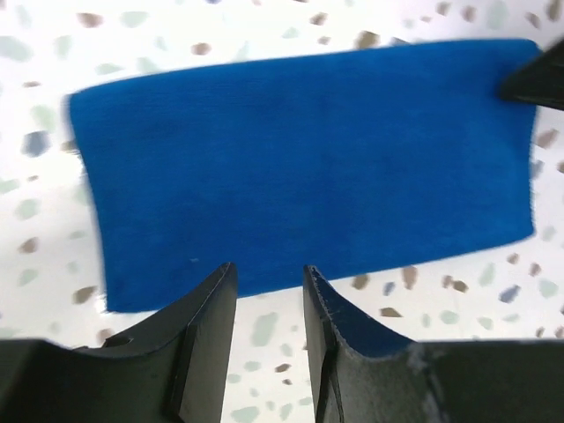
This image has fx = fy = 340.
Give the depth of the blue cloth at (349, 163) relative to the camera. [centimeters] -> 23.3 centimeters.
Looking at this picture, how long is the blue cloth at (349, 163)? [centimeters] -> 30.6 centimeters.
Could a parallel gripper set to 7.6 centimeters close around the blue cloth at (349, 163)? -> No.
